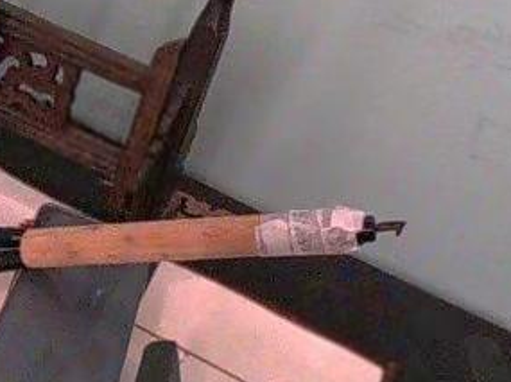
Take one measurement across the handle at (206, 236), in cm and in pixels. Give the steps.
Actual size ≈ 11.6 cm
Edges: (22, 246), (373, 228)
Size in pixels = sqrt((373 - 22)^2 + (246 - 228)^2) = 351 px
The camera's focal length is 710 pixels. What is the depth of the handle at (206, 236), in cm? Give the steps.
Depth = focal length * actual size / size in pixels = 710 * 11.6 / 351 = 23.5 cm
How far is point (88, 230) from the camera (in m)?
0.23
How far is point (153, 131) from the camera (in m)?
0.31
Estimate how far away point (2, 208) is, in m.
0.36
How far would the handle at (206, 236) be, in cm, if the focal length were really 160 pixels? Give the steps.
Depth = focal length * actual size / size in pixels = 160 * 11.6 / 351 = 5.3 cm
